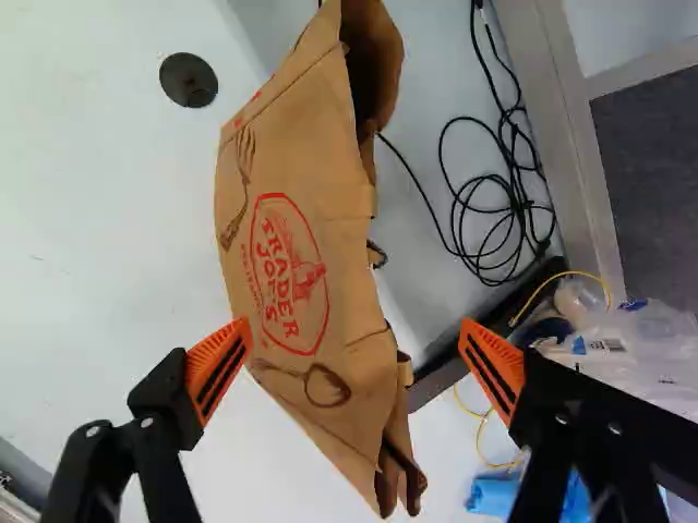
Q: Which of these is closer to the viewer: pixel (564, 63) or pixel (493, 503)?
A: It's pixel (564, 63).
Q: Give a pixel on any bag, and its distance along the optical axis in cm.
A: (289, 213), 22.0cm
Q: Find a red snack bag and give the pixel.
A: I can't tell, because I don't see any red snack bag.
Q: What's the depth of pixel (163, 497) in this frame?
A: That's 7.8cm.
